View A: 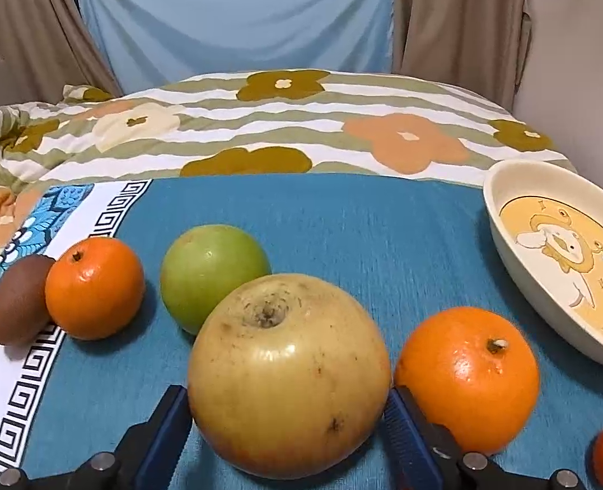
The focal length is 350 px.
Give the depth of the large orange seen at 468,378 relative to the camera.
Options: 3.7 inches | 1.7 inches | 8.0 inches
3.7 inches
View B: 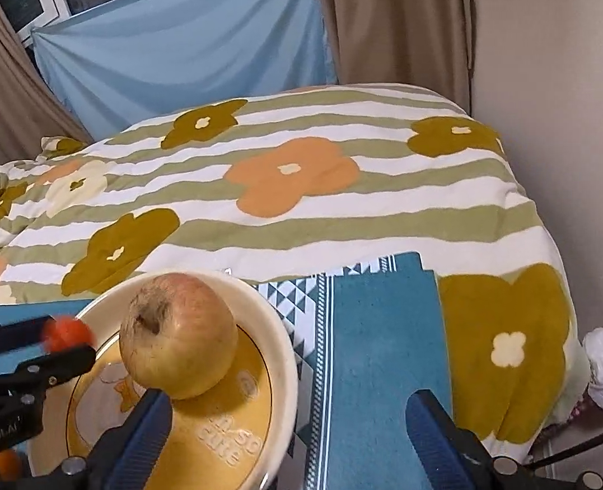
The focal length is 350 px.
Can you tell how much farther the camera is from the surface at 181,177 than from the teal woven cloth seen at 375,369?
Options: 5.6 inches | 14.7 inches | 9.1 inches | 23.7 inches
23.7 inches
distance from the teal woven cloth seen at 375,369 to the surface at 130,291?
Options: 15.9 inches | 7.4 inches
7.4 inches
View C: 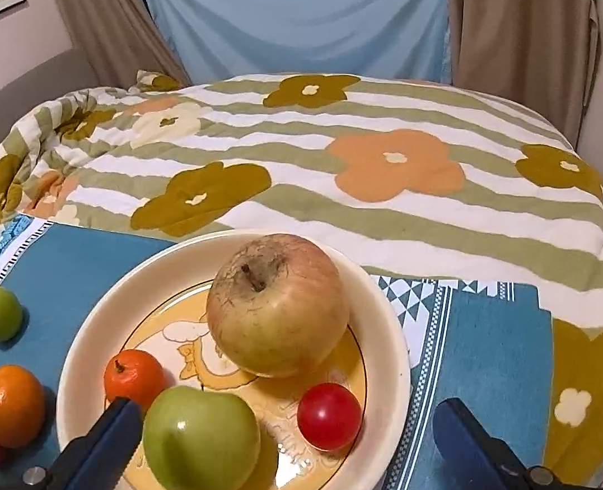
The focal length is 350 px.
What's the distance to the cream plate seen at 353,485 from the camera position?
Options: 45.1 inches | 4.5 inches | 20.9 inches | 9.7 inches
4.5 inches
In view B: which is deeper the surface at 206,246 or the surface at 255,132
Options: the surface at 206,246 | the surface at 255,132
the surface at 255,132
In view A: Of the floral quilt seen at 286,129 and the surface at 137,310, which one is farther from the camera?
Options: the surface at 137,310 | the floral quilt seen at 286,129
the floral quilt seen at 286,129
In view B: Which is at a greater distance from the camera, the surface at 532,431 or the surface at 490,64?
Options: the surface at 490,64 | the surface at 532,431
the surface at 490,64
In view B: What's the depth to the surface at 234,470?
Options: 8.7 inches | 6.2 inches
6.2 inches
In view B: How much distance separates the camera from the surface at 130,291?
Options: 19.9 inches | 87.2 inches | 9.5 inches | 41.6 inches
9.5 inches
